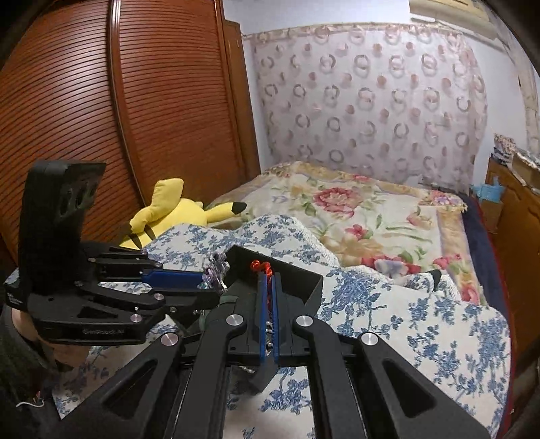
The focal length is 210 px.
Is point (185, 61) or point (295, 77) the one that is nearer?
point (185, 61)

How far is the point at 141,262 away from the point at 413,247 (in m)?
0.84

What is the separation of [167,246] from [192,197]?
0.73 metres

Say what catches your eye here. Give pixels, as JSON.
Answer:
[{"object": "slatted wooden wardrobe", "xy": [101, 101]}]

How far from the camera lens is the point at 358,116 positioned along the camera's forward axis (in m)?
1.58

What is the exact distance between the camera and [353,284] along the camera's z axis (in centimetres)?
25.6

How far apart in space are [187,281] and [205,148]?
3.503ft

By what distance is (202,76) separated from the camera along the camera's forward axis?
889 millimetres

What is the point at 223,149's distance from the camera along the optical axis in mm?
1193

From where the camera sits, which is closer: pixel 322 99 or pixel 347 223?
pixel 347 223

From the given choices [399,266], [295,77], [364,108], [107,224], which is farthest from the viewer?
[295,77]

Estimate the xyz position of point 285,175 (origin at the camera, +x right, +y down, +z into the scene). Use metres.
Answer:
(0.102, -0.334, 1.289)

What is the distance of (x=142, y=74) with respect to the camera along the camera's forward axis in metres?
0.60

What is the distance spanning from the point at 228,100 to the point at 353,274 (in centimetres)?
124.7

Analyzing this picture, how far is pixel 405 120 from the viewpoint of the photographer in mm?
1349

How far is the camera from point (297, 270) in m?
0.23

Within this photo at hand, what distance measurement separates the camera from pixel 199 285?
0.552 feet

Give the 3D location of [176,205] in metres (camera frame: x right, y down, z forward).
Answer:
(-0.330, -0.079, 0.685)
